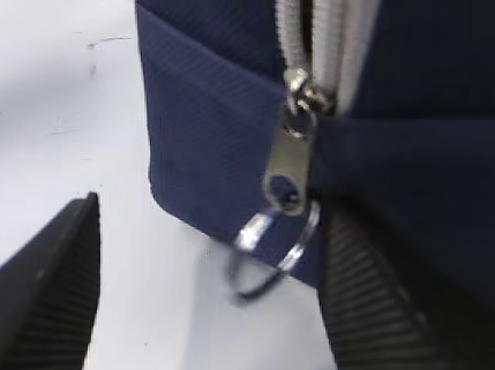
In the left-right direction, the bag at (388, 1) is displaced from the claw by 2.6 centimeters right.
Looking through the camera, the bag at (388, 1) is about 8.1 centimeters away.
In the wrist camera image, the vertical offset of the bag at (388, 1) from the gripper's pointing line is 5.4 centimeters up.
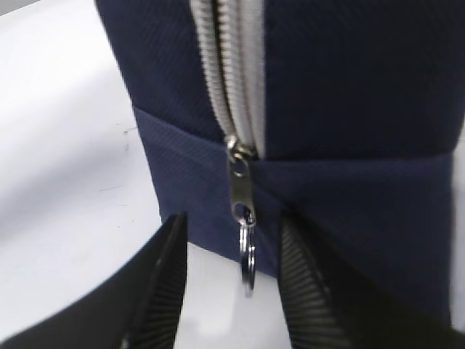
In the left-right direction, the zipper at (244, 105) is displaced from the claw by 0.4 centimeters right.
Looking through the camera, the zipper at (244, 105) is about 9.5 centimeters away.
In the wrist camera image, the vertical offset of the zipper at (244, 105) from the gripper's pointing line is 4.8 centimeters up.
